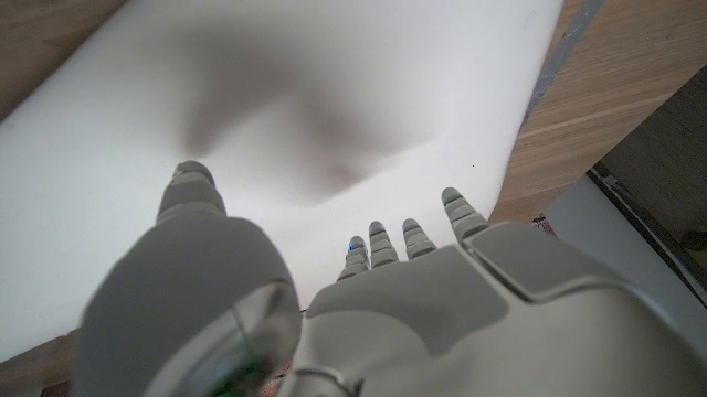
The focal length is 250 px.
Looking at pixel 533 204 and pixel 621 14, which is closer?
pixel 621 14

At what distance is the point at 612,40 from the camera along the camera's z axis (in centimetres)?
21.9

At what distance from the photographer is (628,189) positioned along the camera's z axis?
136.4cm

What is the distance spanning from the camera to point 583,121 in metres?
0.309

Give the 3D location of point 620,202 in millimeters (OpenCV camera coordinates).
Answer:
(1529, -12, 1383)

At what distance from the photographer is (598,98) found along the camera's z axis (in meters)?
0.278

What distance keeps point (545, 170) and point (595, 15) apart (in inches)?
9.49

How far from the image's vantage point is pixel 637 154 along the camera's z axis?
1273 millimetres

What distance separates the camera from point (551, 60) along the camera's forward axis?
221 mm

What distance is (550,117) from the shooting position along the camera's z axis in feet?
0.941

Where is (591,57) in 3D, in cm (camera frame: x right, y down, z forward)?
(22.7, -12.6, 23.0)

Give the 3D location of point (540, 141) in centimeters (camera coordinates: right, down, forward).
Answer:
(25.2, -7.6, 32.2)

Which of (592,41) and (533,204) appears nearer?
(592,41)

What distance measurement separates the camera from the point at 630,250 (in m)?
1.307

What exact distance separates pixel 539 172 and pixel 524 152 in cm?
8.7

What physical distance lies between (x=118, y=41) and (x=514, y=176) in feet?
1.503

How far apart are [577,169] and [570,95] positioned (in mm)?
214

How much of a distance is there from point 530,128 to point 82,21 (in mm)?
392

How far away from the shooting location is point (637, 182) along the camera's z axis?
1.310 metres

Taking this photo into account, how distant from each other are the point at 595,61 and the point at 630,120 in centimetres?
17.7
